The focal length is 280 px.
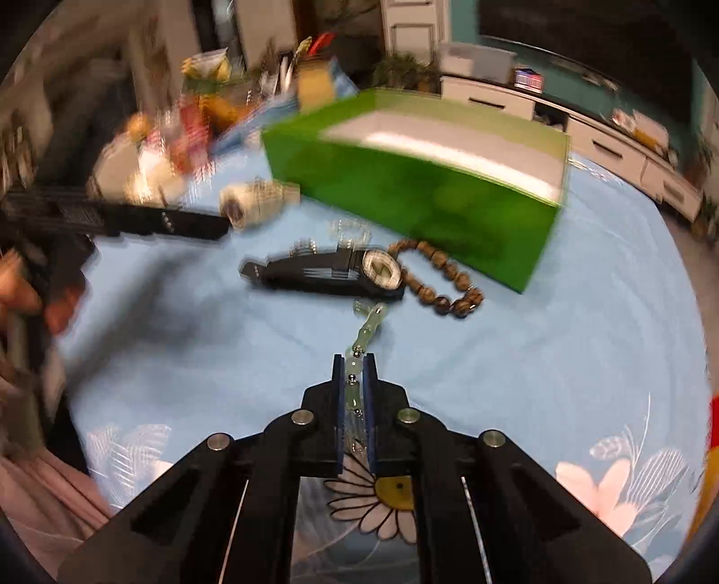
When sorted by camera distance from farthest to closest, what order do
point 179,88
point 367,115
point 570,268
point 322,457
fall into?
point 179,88 > point 367,115 > point 570,268 > point 322,457

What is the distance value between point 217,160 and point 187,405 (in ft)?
1.351

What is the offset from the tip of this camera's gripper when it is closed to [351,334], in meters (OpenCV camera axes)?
(-0.004, -0.011, 0.037)

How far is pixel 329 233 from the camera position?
230 millimetres

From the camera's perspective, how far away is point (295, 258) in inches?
7.28

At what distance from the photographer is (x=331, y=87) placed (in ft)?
1.313

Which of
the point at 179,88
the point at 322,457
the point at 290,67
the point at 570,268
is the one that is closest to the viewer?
the point at 322,457

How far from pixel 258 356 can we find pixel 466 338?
127mm

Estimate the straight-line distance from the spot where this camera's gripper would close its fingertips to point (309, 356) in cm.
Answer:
4.1

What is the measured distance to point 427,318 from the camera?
6.61 inches

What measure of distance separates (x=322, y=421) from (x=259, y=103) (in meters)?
0.573

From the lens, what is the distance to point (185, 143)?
33.0cm

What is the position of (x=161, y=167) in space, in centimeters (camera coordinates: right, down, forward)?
(-26.5, -17.1, 28.2)

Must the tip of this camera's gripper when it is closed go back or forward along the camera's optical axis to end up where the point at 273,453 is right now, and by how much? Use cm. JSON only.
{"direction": "back", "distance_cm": 6.4}

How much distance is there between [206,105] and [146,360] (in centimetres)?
50.7

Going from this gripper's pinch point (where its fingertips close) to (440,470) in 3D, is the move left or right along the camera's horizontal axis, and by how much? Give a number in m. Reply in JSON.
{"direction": "right", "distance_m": 0.021}

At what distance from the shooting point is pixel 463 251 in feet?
0.607

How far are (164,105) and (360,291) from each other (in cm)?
456.7

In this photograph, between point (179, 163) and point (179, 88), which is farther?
point (179, 88)

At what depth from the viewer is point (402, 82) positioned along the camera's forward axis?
154.2cm

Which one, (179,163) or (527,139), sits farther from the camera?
(179,163)

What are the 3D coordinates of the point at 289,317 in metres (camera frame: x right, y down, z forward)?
(-0.043, 0.017, 0.178)

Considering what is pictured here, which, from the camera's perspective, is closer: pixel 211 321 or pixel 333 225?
pixel 211 321

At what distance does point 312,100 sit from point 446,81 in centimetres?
148.8

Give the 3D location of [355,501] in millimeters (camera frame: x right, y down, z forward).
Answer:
(0, 100, 105)

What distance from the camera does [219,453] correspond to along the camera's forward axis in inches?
2.45

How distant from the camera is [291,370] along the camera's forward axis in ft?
0.505
